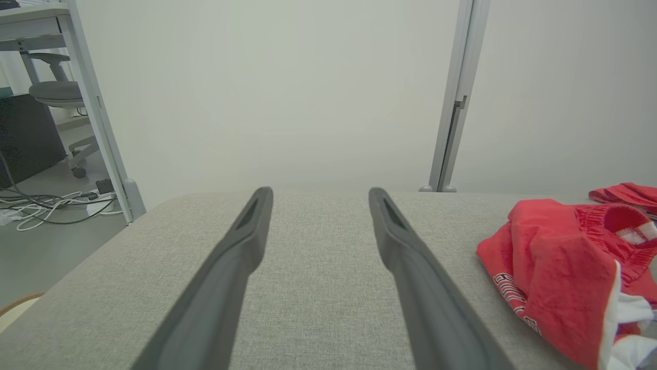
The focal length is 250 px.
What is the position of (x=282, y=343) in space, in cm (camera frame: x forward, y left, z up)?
(20.7, 3.8, -13.9)

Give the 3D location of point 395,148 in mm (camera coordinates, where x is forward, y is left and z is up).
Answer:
(718, -198, 86)

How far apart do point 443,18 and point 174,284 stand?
2.393 feet

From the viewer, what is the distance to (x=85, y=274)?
29.3 cm

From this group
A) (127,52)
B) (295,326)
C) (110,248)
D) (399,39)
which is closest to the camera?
(295,326)

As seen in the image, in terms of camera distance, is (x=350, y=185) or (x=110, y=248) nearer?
(x=110, y=248)

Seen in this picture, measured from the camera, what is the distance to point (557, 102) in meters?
0.634

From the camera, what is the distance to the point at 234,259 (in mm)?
70

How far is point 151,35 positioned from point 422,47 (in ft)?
2.292

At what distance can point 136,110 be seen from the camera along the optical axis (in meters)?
0.730

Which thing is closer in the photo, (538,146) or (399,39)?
(399,39)

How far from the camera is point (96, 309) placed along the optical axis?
0.791ft

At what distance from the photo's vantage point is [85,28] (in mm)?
641

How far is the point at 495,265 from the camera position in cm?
24.6

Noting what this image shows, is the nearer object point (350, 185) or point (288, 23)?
point (288, 23)

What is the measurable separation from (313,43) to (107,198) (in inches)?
49.27

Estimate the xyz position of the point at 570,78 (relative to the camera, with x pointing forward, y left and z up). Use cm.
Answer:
(60.6, -62.0, 25.3)

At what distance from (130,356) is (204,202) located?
28.9 centimetres

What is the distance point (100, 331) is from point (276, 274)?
0.167 metres

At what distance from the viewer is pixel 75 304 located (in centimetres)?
24.8

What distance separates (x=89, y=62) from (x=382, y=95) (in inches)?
32.84

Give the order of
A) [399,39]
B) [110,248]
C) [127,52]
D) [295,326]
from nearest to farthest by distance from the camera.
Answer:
[295,326], [110,248], [399,39], [127,52]

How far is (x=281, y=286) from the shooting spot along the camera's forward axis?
0.851 feet
